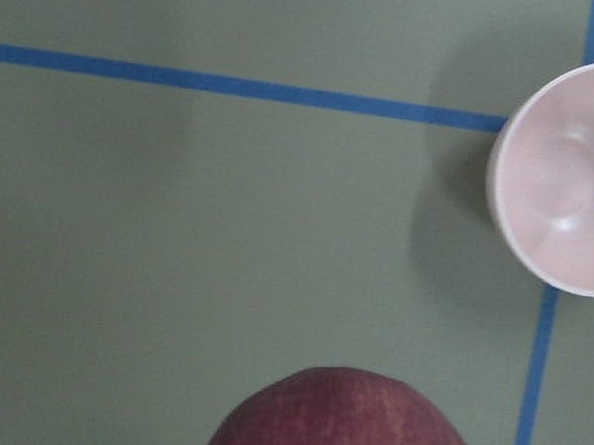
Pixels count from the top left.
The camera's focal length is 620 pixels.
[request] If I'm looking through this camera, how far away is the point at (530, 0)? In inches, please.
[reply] Roughly 13.3 in
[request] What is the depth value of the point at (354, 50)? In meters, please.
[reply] Roughly 0.333 m
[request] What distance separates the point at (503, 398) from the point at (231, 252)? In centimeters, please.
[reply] Roughly 17.3 cm
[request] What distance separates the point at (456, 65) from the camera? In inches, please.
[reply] Roughly 13.3 in
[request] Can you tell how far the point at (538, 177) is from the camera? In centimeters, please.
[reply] Roughly 34.2 cm
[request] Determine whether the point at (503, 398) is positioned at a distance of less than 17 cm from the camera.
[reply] No
